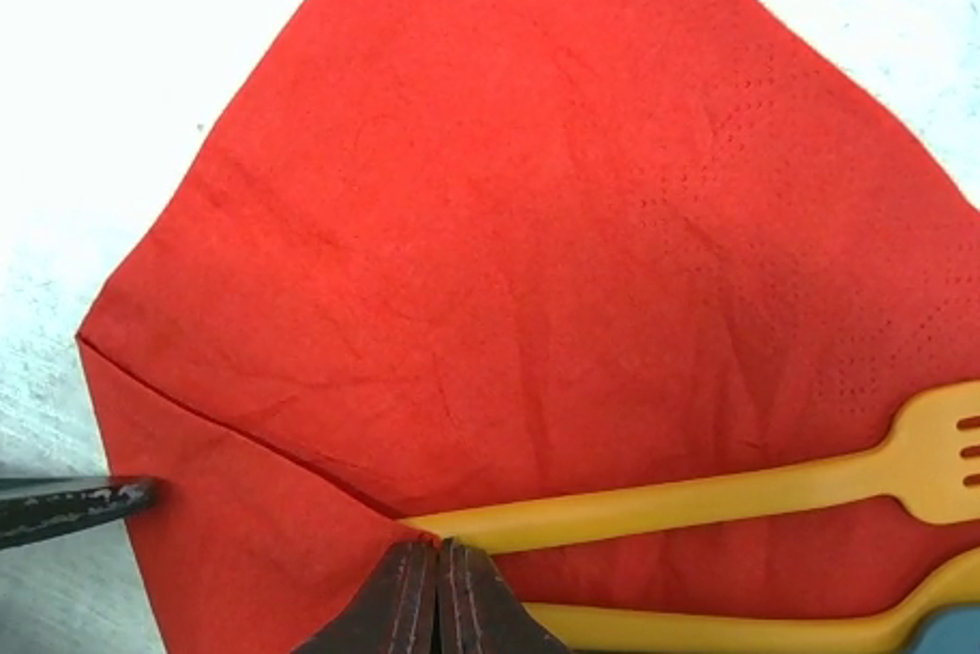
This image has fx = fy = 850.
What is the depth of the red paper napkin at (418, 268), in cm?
14.5
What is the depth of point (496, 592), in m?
0.11
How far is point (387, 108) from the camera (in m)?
0.14
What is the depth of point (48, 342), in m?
0.16
